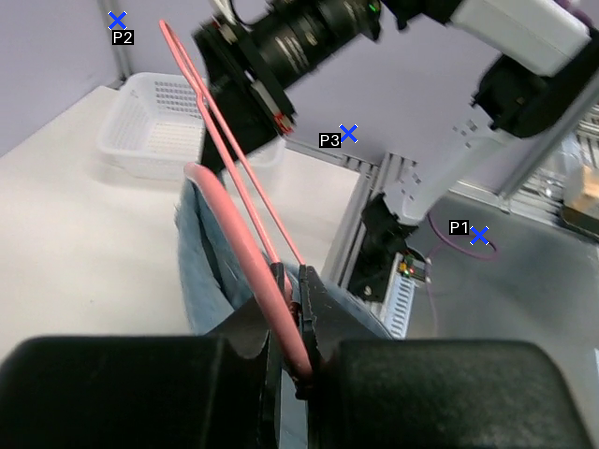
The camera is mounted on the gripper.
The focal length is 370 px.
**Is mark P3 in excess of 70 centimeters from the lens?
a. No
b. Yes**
b. Yes

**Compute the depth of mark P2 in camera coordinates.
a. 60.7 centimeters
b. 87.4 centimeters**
b. 87.4 centimeters

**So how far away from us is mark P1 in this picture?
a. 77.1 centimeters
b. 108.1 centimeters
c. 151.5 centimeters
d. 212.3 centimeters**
a. 77.1 centimeters

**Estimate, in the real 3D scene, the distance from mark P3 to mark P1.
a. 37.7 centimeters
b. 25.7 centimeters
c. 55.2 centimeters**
a. 37.7 centimeters

